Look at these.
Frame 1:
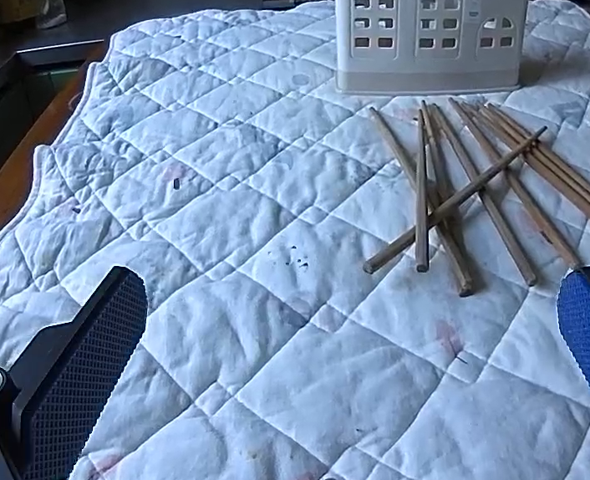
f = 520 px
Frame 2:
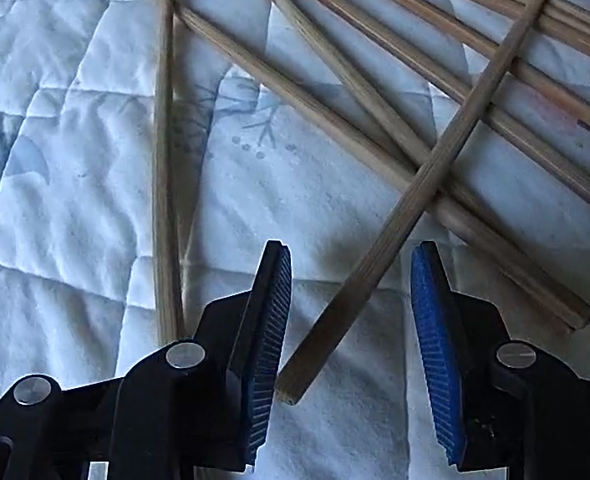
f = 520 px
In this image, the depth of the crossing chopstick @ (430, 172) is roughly 0.153 m.
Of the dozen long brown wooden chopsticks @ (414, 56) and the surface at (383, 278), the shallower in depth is the surface at (383, 278).
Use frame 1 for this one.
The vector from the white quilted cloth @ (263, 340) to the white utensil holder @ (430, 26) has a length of 0.333 m.
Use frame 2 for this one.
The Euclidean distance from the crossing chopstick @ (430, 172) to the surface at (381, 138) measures 0.024 m.
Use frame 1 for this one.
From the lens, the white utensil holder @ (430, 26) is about 0.440 m away.
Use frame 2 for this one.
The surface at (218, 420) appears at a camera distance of 0.076 m.
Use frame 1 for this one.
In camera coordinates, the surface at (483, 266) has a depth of 0.301 m.
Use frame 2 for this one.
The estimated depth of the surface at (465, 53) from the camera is 0.186 m.
